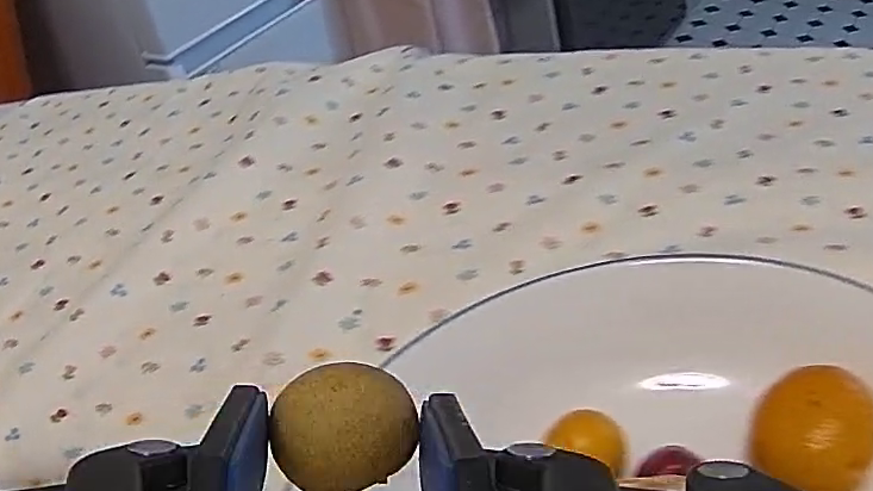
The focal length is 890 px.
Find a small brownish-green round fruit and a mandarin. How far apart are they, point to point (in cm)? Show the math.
Small brownish-green round fruit: pixel (343, 428), depth ~ 12.9 cm
Mandarin: pixel (814, 428), depth ~ 20.8 cm
Gap in the image plane ~ 12.7 cm
Depth gap = 20.8 - 12.9 = 7.9 cm
Total distance = sqrt(gap in the image plane**2 + depth gap**2) = sqrt(12.7**2 + 7.9**2) = 15.0 cm
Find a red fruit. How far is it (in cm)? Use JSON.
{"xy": [668, 460], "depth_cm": 22.3}
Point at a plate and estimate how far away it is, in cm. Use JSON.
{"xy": [562, 315], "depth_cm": 27.6}
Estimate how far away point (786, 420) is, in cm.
21.4
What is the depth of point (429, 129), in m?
0.47
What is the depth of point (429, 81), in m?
0.51
